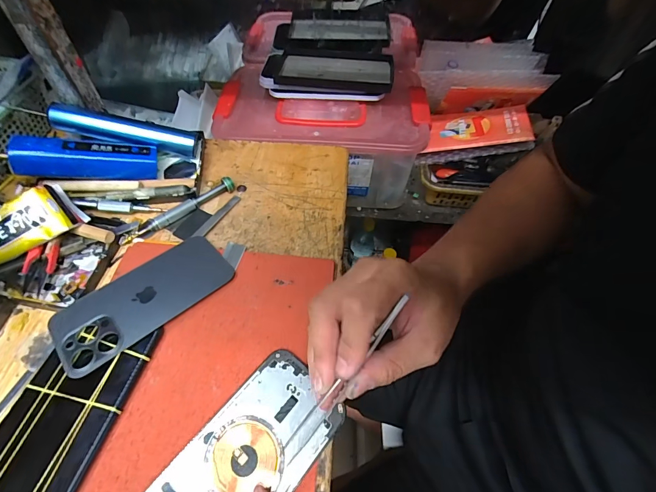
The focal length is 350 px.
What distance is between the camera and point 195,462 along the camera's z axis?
9.26 inches

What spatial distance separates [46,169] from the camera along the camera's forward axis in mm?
326

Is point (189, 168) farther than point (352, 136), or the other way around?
point (352, 136)

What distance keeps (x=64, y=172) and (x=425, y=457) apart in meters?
0.496

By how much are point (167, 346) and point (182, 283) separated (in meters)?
0.055

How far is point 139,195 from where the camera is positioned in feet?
1.158

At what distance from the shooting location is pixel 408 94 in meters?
0.542

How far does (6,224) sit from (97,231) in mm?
70

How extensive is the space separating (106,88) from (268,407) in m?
0.690

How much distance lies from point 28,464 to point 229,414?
132 mm

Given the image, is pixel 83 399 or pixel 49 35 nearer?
pixel 83 399

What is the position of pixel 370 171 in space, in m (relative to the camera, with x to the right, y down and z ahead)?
(0.063, -0.113, 0.528)

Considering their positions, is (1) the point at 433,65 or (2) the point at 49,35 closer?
(2) the point at 49,35

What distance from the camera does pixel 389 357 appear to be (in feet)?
0.775

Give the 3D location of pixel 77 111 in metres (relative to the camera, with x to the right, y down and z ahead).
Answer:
(-0.271, -0.146, 0.354)

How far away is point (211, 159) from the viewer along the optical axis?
16.13 inches

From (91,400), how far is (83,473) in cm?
4.4

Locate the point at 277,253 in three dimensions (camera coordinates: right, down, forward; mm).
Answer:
(-51, 7, 343)

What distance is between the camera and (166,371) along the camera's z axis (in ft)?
0.892

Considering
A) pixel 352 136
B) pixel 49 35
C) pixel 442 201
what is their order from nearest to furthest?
pixel 49 35 < pixel 352 136 < pixel 442 201

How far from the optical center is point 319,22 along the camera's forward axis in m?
0.587

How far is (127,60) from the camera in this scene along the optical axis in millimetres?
662

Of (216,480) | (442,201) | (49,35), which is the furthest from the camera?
(442,201)
